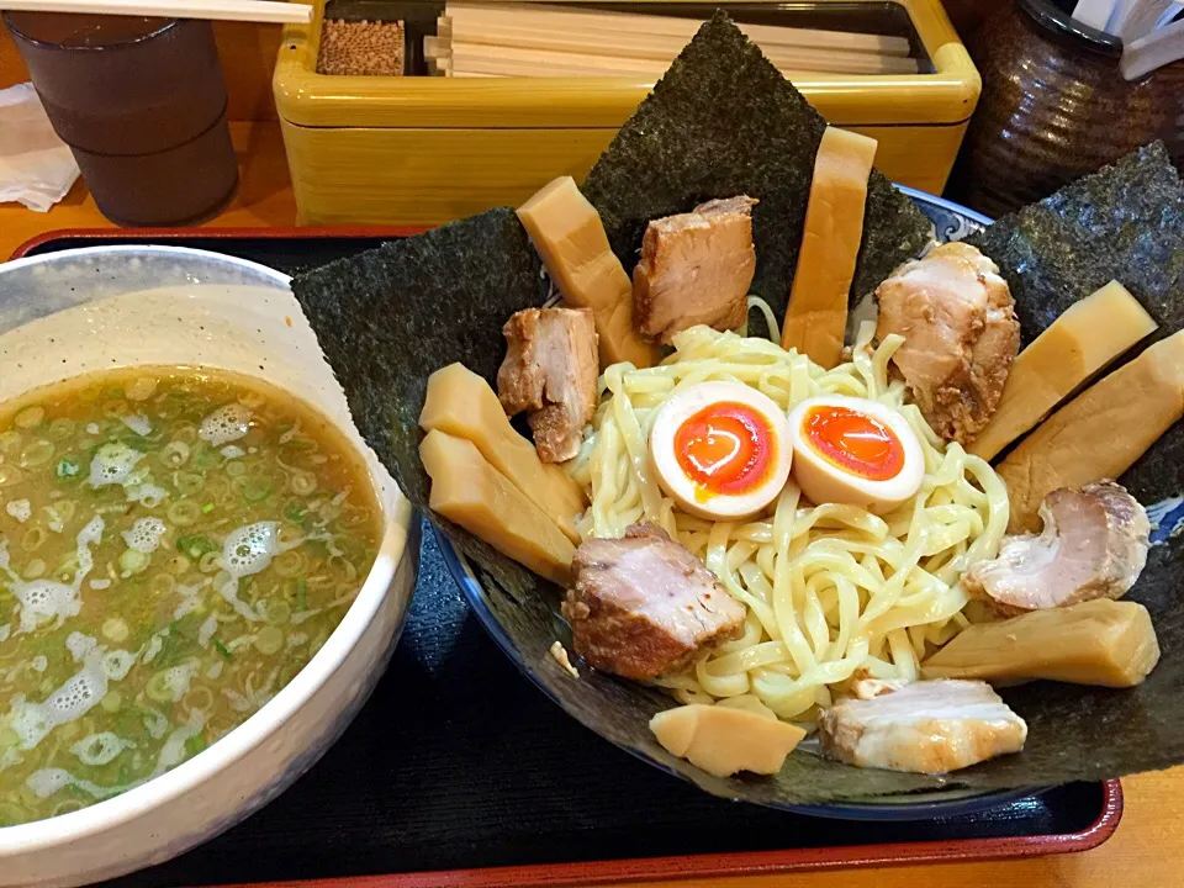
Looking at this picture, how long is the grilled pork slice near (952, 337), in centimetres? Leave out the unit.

6.9

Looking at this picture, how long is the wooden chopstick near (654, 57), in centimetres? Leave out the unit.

19.3

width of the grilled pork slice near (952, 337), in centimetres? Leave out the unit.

4.9

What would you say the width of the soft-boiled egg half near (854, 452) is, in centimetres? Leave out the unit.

4.8

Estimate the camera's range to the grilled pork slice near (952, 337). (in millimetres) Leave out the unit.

434

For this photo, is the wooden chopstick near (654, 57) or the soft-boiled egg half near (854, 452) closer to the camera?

soft-boiled egg half

